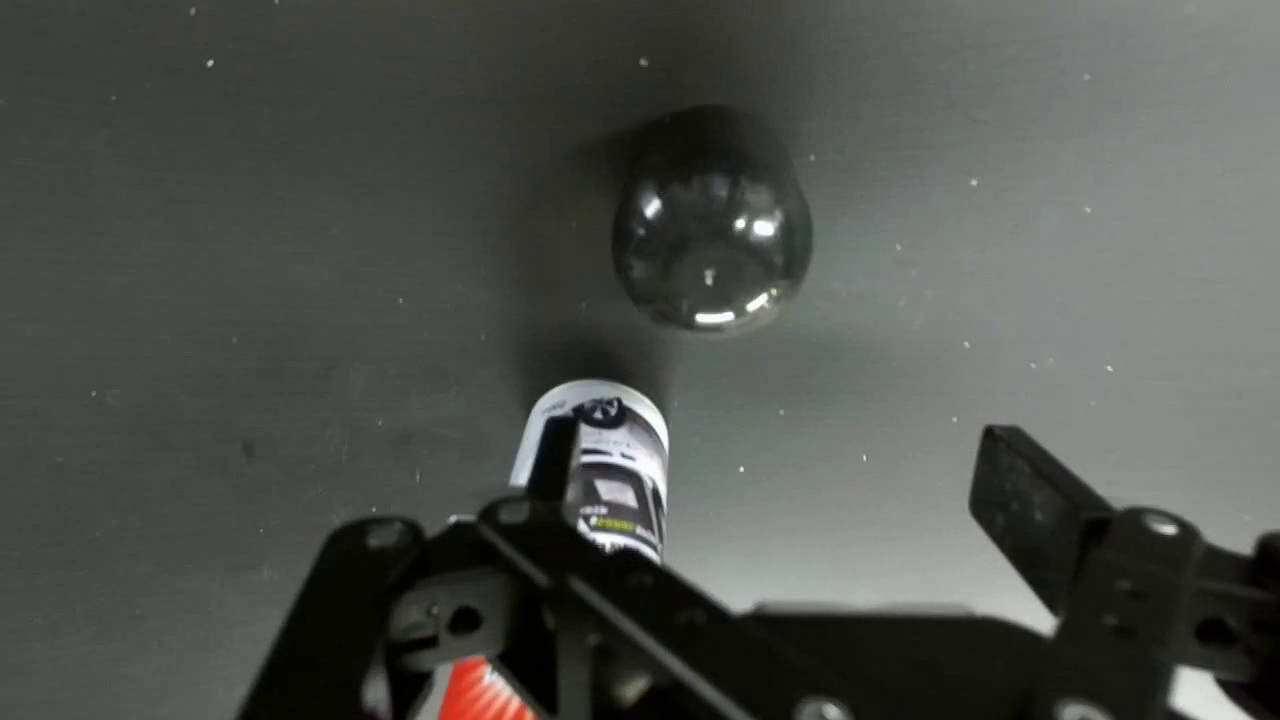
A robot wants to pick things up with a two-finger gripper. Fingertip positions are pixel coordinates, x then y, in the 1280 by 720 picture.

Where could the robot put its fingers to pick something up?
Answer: [[574, 238], [846, 218]]

